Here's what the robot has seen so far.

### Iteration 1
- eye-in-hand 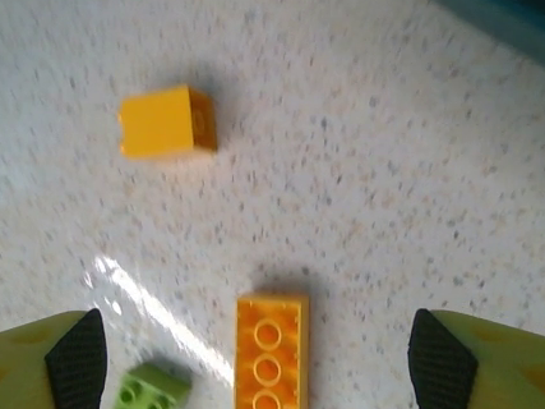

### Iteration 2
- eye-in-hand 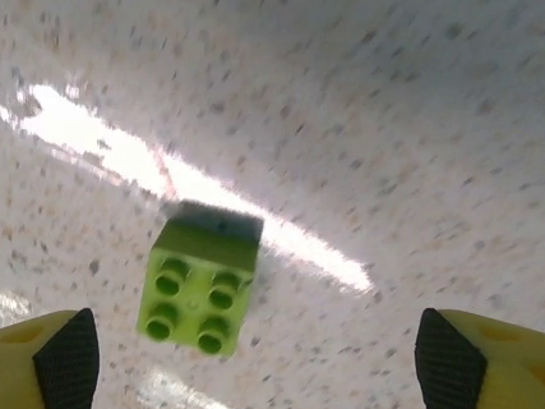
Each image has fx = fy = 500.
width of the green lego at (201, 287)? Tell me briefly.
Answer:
Around 3.1cm, I'd say.
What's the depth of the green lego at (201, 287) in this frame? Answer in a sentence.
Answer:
I'd say 14.8cm.
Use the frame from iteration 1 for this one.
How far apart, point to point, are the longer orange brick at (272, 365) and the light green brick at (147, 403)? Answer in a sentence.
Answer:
They're about 6.8cm apart.
